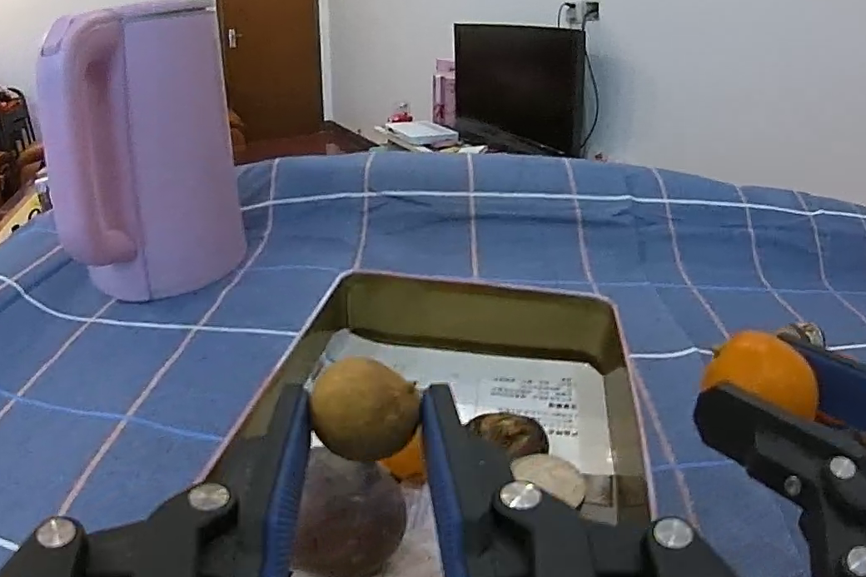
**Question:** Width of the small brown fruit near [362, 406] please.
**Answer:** 1.0 inches

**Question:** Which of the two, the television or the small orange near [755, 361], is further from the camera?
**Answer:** The television

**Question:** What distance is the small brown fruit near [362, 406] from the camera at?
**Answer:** 4.3 inches

